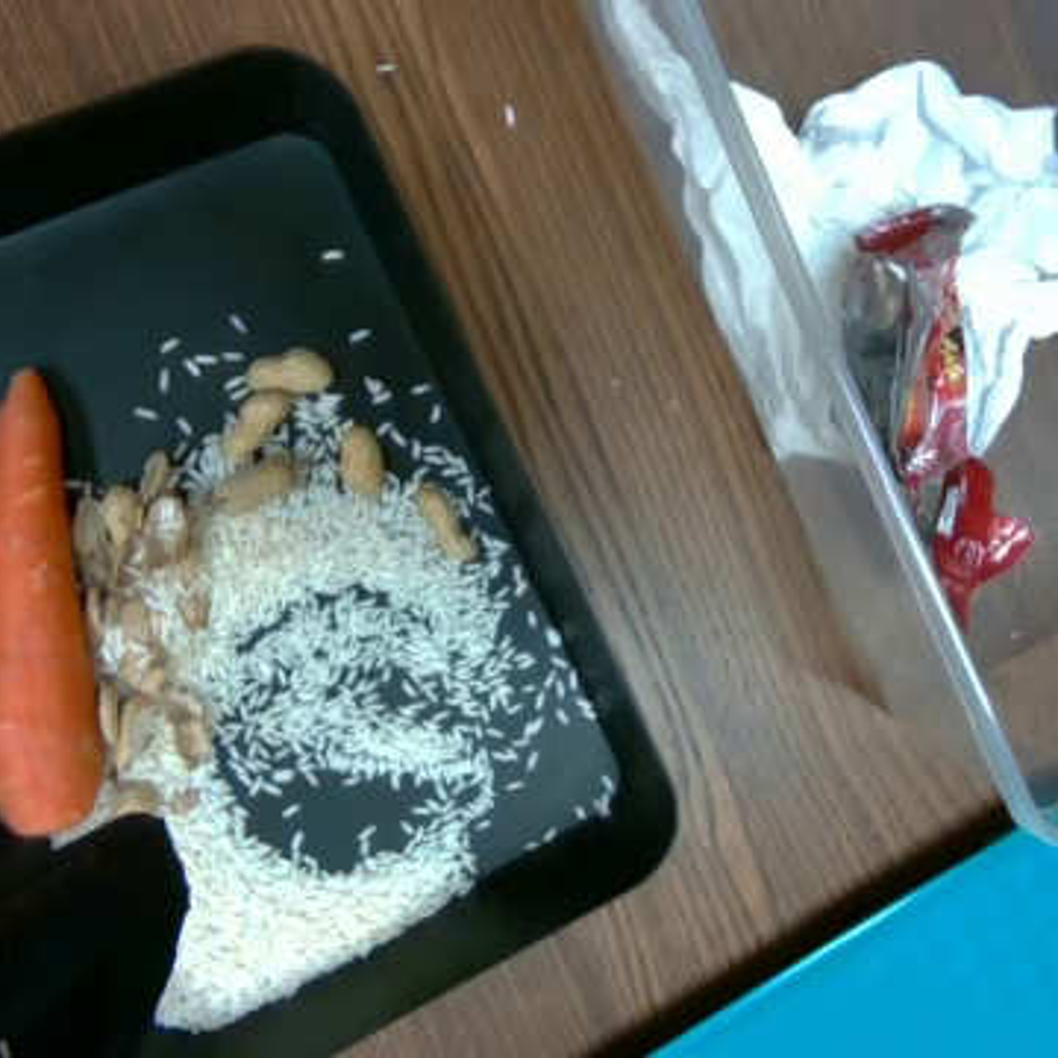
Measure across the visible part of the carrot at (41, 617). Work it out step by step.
Physical span ≈ 13.1 cm
Endpoints: (41, 383), (41, 833)
Span in the image = 833 − 383 = 450 px
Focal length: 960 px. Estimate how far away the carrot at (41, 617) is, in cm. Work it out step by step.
Depth = focal length × physical span ÷ span in the image = 960 × 13.1 ÷ 450 = 27.9 cm
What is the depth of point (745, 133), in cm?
24.3
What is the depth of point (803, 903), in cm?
36.0
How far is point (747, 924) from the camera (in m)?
0.355
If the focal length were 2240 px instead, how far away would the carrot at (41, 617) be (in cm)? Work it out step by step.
Depth = focal length × physical span ÷ span in the image = 2240 × 13.1 ÷ 450 = 65.2 cm
